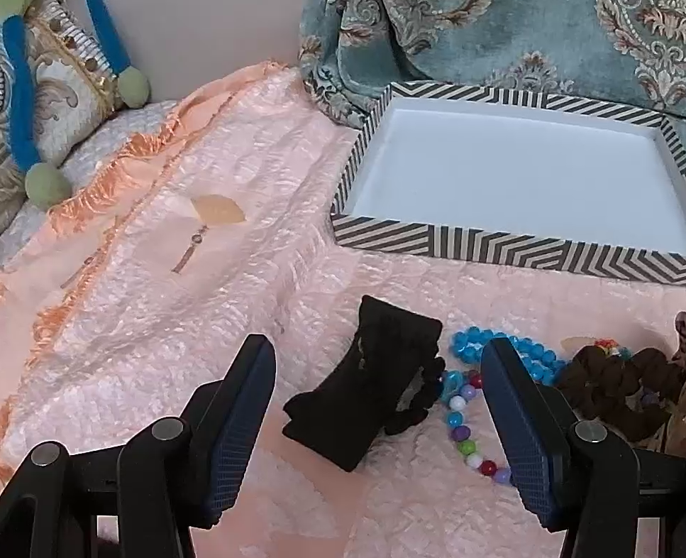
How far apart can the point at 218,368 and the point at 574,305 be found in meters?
0.249

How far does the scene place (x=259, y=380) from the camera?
0.107 metres

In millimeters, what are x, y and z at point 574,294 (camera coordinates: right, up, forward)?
(171, -14, 293)

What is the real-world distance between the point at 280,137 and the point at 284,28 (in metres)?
0.226

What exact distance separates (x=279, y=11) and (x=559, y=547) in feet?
2.233

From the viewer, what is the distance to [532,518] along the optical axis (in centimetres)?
19.6

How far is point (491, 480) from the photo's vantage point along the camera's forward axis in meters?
0.216

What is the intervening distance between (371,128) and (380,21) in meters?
0.159

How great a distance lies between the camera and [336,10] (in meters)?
0.457

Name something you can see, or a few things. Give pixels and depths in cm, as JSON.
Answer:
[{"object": "black hair clip", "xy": [364, 389], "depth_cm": 23.9}]

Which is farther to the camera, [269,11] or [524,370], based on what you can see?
[269,11]

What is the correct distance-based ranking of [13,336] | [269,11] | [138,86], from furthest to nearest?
1. [138,86]
2. [269,11]
3. [13,336]

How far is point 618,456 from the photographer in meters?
0.064

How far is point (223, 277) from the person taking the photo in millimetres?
348

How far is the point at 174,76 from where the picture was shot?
672mm

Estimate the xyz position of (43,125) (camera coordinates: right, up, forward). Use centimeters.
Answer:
(-46.2, 21.9, 52.2)

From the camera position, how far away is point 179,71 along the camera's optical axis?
26.09 inches

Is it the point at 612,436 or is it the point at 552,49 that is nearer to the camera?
the point at 612,436
